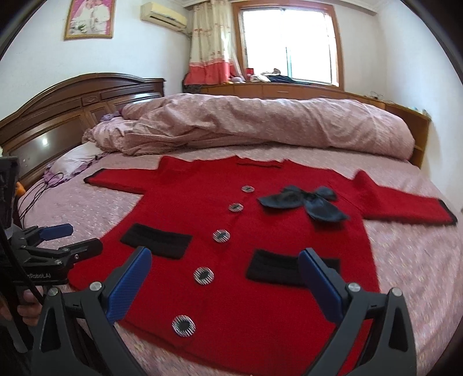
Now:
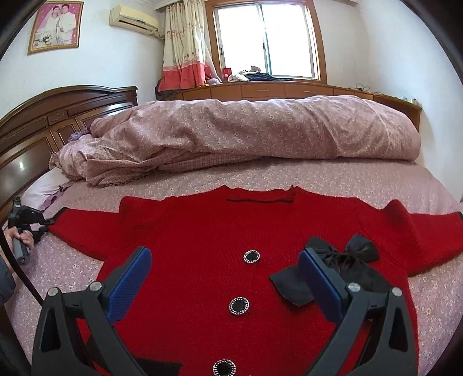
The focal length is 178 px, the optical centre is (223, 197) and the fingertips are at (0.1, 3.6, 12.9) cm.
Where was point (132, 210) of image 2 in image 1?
[169, 164]
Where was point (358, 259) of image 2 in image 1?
[320, 197]
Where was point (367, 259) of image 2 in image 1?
[327, 198]
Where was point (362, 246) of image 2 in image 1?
[325, 192]
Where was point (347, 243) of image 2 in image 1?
[314, 189]
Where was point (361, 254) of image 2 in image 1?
[323, 195]
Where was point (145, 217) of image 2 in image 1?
[178, 168]
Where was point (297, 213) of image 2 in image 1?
[283, 173]
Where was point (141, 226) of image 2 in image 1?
[175, 173]
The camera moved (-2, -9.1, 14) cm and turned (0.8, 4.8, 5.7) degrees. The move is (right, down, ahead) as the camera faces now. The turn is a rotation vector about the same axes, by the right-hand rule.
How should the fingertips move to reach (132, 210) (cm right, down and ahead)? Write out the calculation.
In image 1: (169, 164)
Lens distortion: too large to triangulate
Estimated depth ≈ 29.6 cm
Right of the camera ≈ -16.8 cm
Down from the camera ≈ 2.3 cm
Offset = (right, down, depth) - fingertips = (-16.8, 2.3, 29.6) - (0.1, 3.6, 12.9) = (-16.9, -1.3, 16.7) cm
Between the fingers? no
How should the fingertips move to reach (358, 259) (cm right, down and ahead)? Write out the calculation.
In image 1: (320, 197)
Lens distortion: too large to triangulate
Estimated depth ≈ 16.5 cm
Right of the camera ≈ 16.9 cm
Down from the camera ≈ 7.7 cm
Offset = (right, down, depth) - fingertips = (16.9, 7.7, 16.5) - (0.1, 3.6, 12.9) = (16.8, 4.1, 3.6) cm
Between the fingers? no
